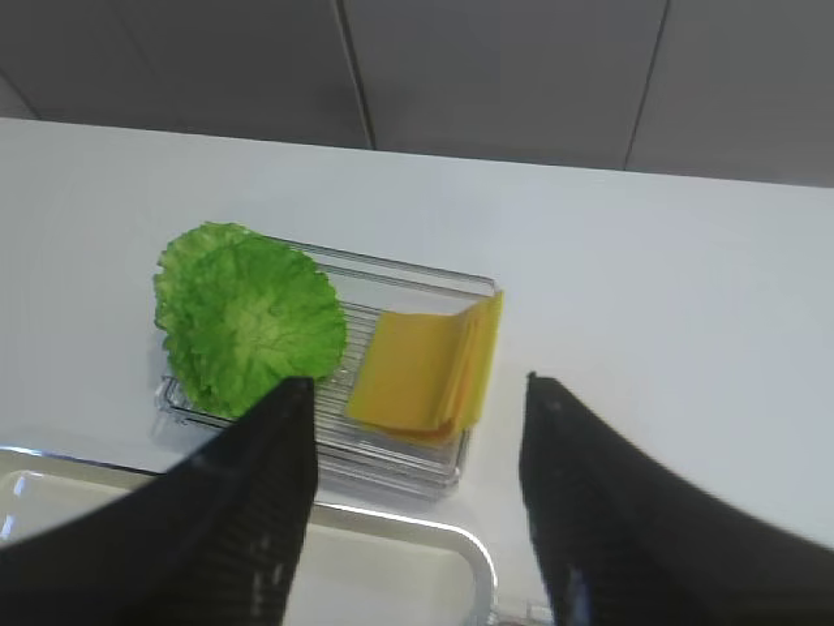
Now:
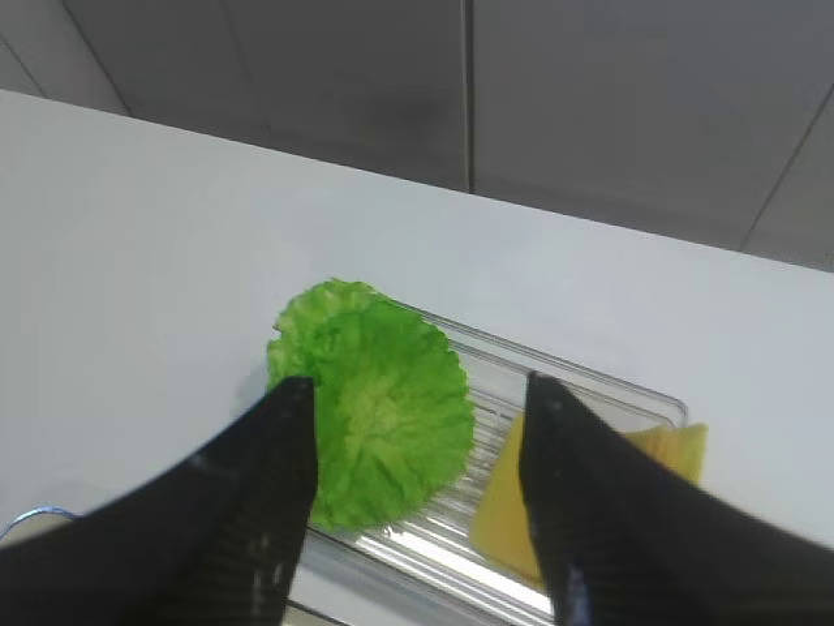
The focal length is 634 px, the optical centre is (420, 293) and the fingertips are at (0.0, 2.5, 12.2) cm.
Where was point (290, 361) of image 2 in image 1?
[175, 289]
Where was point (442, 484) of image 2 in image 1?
[322, 377]
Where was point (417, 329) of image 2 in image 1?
[287, 256]
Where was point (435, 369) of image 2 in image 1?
[308, 288]
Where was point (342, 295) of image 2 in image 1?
[217, 235]
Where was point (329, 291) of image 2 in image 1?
[205, 233]
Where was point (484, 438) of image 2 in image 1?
[354, 339]
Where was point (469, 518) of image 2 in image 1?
[344, 401]
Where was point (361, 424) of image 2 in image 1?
[247, 337]
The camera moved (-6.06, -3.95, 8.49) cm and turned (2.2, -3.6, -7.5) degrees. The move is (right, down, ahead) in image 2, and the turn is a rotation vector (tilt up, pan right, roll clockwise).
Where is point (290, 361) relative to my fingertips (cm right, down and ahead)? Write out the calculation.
Same point in image 1: (175, 289)
Lens distortion: small
Without the rotation = (175, 289) rotated by (-2.2, 3.6, 7.5) degrees = (221, 284)
Disparity in y = 284 − 361 = -77 px
Pixels from centre = 284 − 293 = -9 px
Depth = (focal length × move down − pixels from centre × move ahead) / disparity = (634 × (-3.95) − (-9) × 8.49) / (-77) = (-2504.3 − (-76.41)) / (-77) = -2427.89 / (-77) = 31.5 cm
Right of the camera = (x − centre x) × depth / focal length = (290 − 420) × 31.5 / 634 = -6.5 cm
Down from the camera = (y − centre y) × depth / focal length = (361 − 293) × 31.5 / 634 = 3.4 cm
Offset = (right, down, depth) − fingertips = (-6.5, 3.4, 31.5) − (0.0, 2.5, 12.2) = (-6.5, 0.9, 19.3) cm
If I closed now, would that point be between the fingertips? no
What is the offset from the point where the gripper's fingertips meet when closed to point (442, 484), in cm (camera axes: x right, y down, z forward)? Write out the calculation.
Same point in image 1: (322, 377)
Lens distortion: small
Without the rotation = (322, 377) rotated by (-2.2, 3.6, 7.5) degrees = (350, 390)
Disparity in y = 390 − 484 = -94 px
Pixels from centre = 390 − 293 = 97 px
Depth = (focal length × move down − pixels from centre × move ahead) / disparity = (634 × (-3.95) − 97 × 8.49) / (-94) = (-2504.3 − 823.53) / (-94) = -3327.83 / (-94) = 35.4 cm
Right of the camera = (x − centre x) × depth / focal length = (442 − 420) × 35.4 / 634 = 1.2 cm
Down from the camera = (y − centre y) × depth / focal length = (484 − 293) × 35.4 / 634 = 10.7 cm
Offset = (right, down, depth) − fingertips = (1.2, 10.7, 35.4) − (0.0, 2.5, 12.2) = (1.2, 8.2, 23.2) cm
If I closed now, would that point be between the fingertips? no
